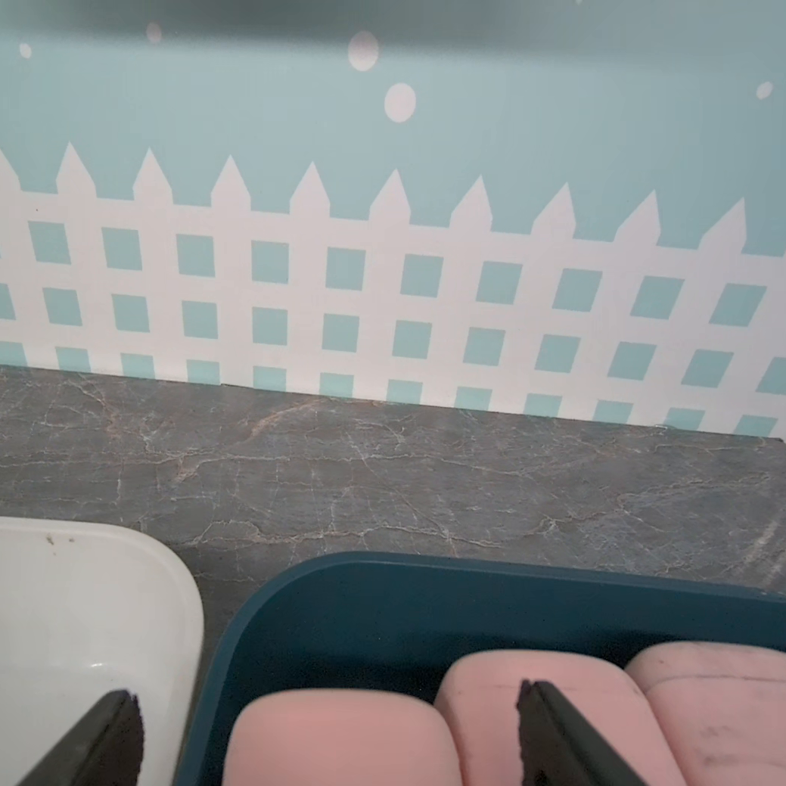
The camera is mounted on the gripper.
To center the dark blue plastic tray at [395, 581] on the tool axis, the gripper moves 0.025 m right and 0.040 m down.
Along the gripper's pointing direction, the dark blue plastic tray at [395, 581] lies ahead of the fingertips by 0.084 m.
